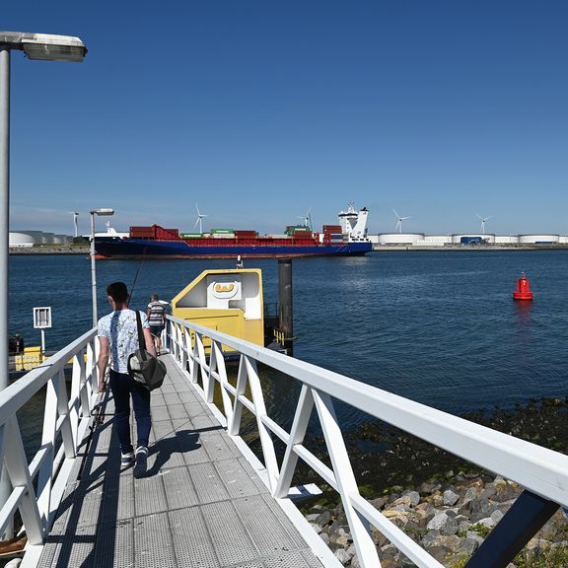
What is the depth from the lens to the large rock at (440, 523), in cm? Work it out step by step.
Opposite edges: (426, 524), (458, 524)
True span across the line of sight ≈ 38.9 cm
Span in pixels = 458 − 426 = 32 px
Focal length ≈ 470 px
Depth = focal length × true span ÷ span in pixels = 470 × 38.9 ÷ 32 = 571.3 cm
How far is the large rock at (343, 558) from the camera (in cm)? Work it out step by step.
Opposite edges: (337, 548), (349, 563)
True span across the line of sight ≈ 20.7 cm
Span in pixels = √((349 − 337)² + (563 − 548)²) = 19 px
Depth = focal length × true span ÷ span in pixels = 470 × 20.7 ÷ 19 = 512.1 cm
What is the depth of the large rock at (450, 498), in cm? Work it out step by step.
Opposite edges: (450, 489), (450, 507)
True span across the line of sight ≈ 26.0 cm
Span in pixels = 507 − 489 = 18 px
Depth = focal length × true span ÷ span in pixels = 470 × 26.0 ÷ 18 = 678.9 cm
